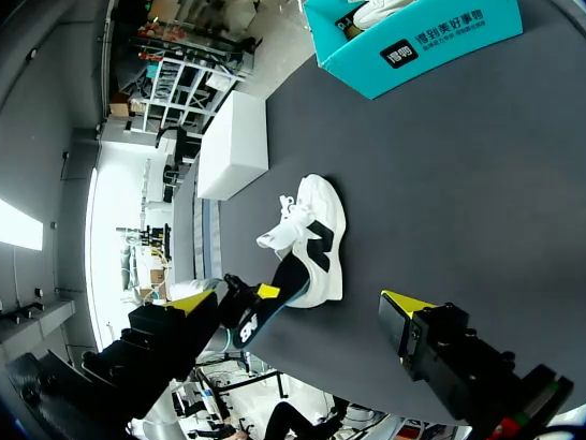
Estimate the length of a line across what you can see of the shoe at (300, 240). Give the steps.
Real span ≈ 16.7 cm
Edge pixels: (258, 238), (339, 242)
Apparent span = √((339 - 258)² + (242 - 238)²) = 81 px
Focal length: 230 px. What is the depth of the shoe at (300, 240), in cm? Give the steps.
Distance = focal length × real span / apparent span = 230 × 16.7 / 81 = 47.4 cm
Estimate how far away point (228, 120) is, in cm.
69.0
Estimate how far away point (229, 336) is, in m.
0.437
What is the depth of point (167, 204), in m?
3.530
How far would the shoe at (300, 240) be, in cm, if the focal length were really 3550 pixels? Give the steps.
Distance = focal length × real span / apparent span = 3550 × 16.7 / 81 = 731.9 cm
